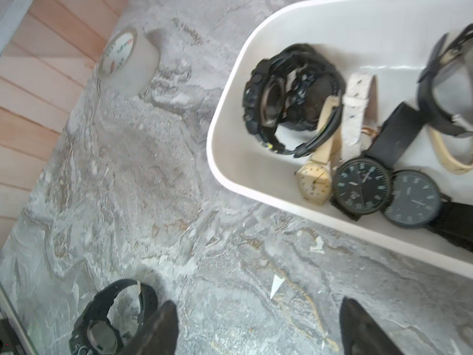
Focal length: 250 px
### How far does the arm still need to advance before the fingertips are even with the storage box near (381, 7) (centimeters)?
Still 15.8 cm.

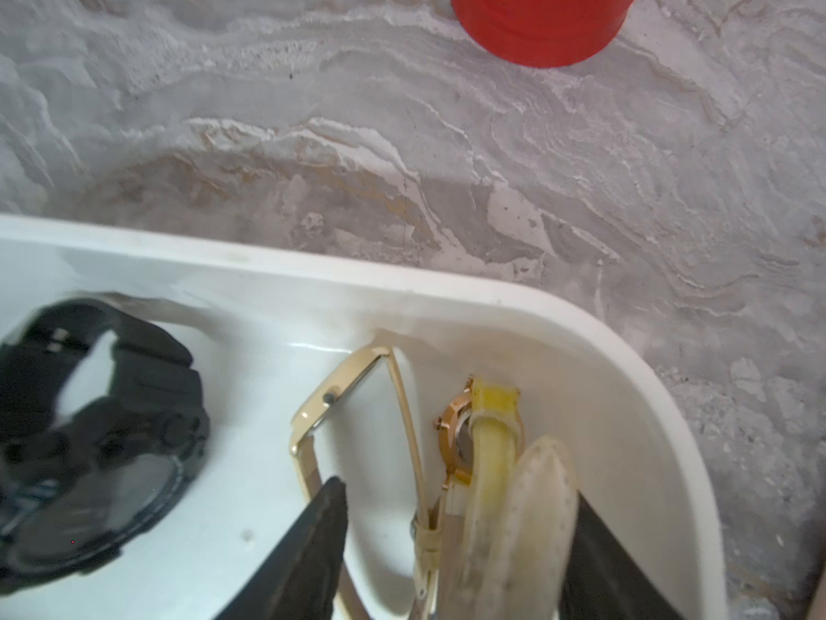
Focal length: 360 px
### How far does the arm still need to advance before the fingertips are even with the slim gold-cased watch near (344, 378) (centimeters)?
Still 3.5 cm.

